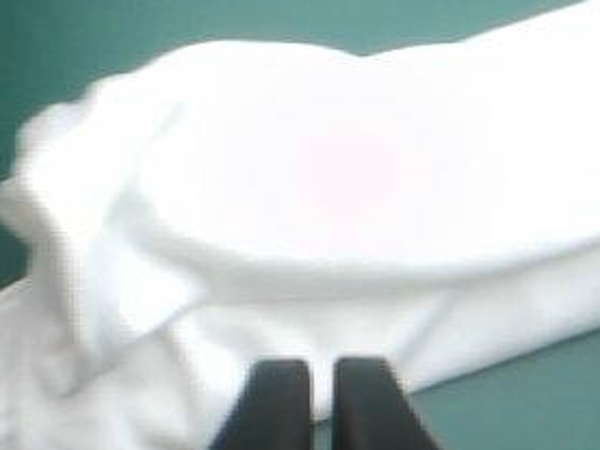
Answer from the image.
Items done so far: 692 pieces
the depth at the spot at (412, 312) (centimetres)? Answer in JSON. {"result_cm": 34.6}
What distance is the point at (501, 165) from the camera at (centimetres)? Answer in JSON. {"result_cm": 36.3}
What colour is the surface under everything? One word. Green
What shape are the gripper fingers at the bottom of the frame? Tapered, narrower toward the tips
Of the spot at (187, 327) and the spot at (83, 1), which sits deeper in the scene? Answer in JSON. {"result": "spot at (83, 1)"}
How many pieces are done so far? 692 pieces
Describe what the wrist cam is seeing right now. A crumpled, folded piece of white fabric fills most of the view, with its upper part overexposed. It lies on a plain green surface, and two dark gripper fingers show at the bottom edge.
